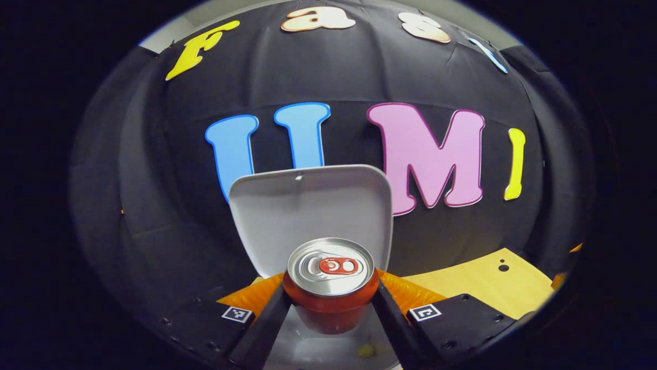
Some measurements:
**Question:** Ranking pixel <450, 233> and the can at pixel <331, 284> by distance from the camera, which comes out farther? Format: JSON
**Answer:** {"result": "pixel <450, 233>"}

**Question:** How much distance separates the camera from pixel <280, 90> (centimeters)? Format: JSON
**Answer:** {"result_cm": 35.3}

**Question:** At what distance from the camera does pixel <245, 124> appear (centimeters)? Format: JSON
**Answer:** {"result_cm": 36.7}

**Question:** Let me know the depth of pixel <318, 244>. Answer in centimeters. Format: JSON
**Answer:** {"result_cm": 12.2}

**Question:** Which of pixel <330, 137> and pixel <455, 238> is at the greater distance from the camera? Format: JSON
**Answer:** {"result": "pixel <455, 238>"}

